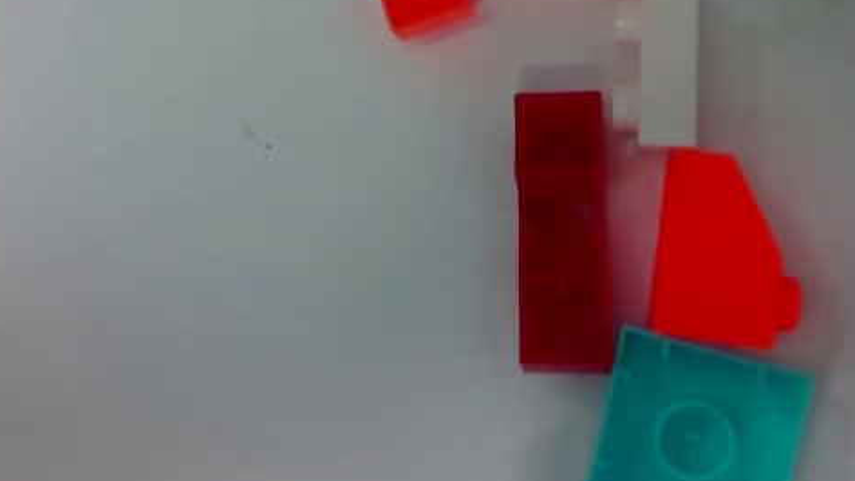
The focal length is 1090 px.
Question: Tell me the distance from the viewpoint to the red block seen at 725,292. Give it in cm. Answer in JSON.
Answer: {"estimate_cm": 18.4}

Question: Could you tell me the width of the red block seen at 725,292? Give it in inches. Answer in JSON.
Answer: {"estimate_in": 0.8}

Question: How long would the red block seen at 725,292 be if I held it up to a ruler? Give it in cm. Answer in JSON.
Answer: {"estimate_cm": 3.0}

